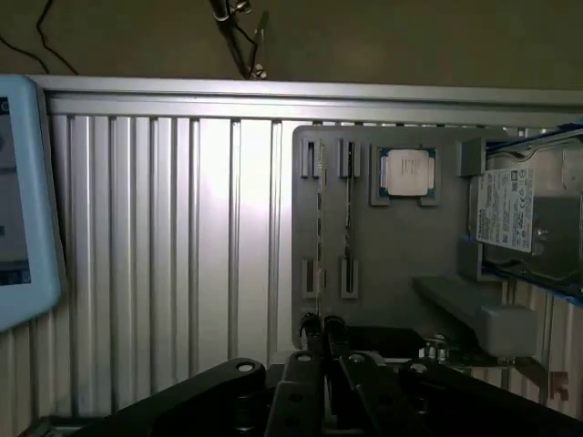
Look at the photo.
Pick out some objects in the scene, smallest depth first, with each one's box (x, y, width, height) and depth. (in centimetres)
- light blue tablet device: [0, 76, 66, 255], 30.8 cm
- gray plastic tray: [292, 126, 214, 212], 34.0 cm

